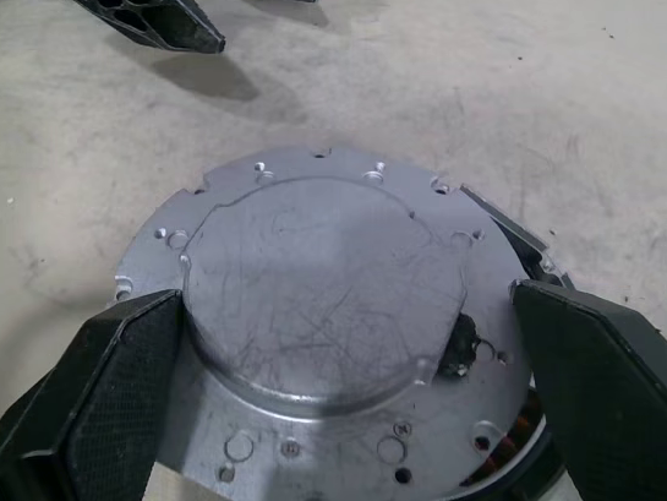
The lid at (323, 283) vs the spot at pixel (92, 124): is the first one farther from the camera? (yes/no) No
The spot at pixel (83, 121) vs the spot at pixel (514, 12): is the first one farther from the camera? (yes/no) No
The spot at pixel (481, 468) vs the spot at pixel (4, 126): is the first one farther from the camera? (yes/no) No
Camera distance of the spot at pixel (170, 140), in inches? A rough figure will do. Approx. 7 inches
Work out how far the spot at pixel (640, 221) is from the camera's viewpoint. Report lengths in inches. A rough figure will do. Approx. 7 inches
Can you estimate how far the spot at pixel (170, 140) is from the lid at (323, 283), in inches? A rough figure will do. Approx. 4 inches
